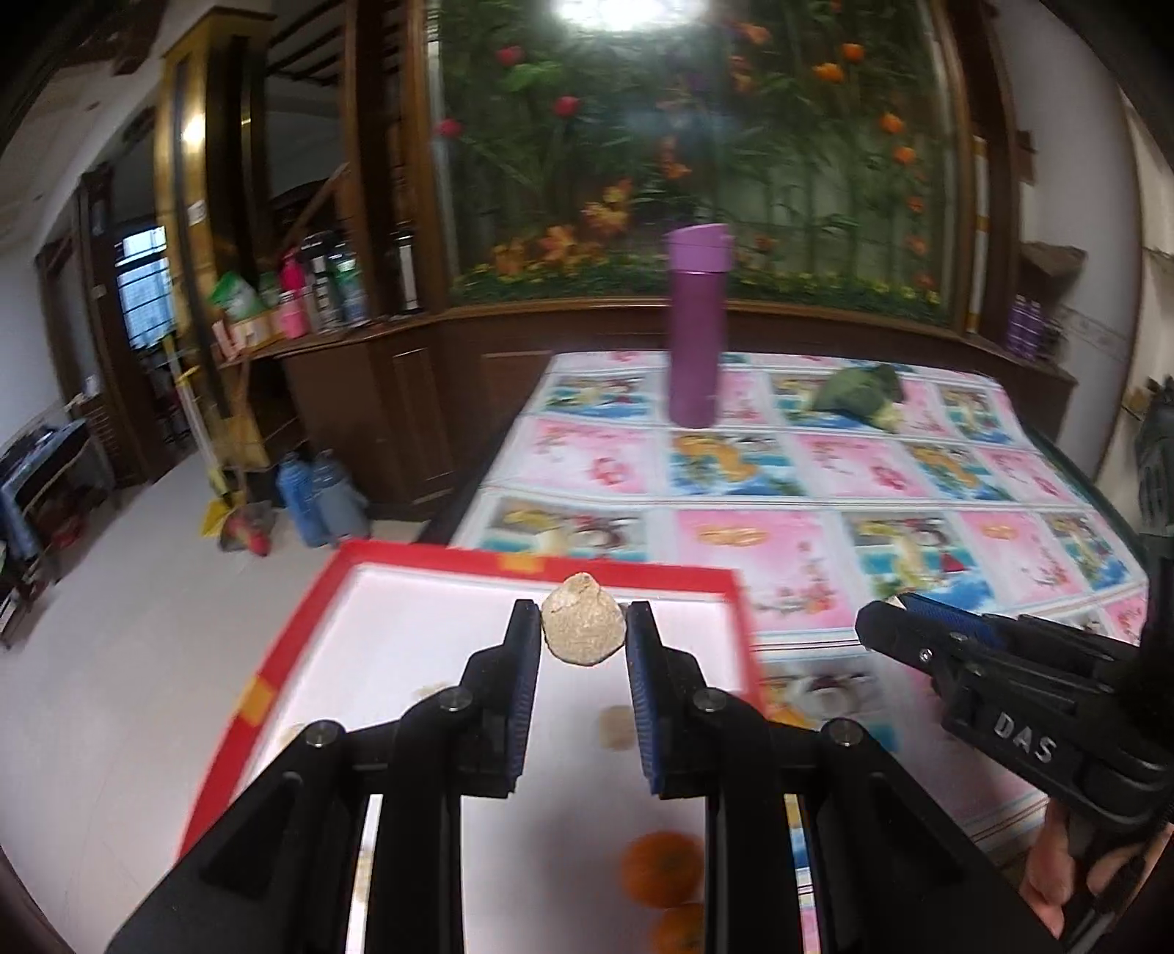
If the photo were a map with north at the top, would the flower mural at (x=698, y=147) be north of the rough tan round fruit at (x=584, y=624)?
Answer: yes
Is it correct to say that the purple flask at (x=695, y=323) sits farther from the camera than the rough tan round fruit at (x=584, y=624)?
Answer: yes
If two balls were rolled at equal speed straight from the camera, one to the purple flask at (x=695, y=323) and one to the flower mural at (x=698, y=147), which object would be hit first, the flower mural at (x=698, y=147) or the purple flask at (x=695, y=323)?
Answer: the purple flask
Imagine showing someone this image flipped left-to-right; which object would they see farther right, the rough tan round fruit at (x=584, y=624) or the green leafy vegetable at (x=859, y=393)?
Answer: the rough tan round fruit
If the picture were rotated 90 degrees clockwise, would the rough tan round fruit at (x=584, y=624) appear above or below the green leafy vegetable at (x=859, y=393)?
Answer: above
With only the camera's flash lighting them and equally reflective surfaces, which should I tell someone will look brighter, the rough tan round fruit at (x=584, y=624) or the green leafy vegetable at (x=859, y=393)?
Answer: the rough tan round fruit
